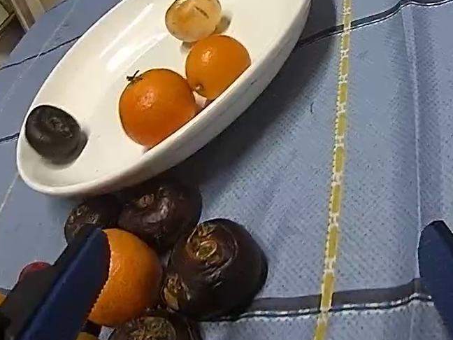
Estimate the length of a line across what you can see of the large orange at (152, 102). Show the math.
Physical size ≈ 4.4 cm
Opposite edges: (122, 125), (185, 80)
Size in pixels = √((185 − 122)² + (125 − 80)²) = 77 px
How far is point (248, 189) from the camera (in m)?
0.208
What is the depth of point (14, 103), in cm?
49.0
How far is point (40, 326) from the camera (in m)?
0.069
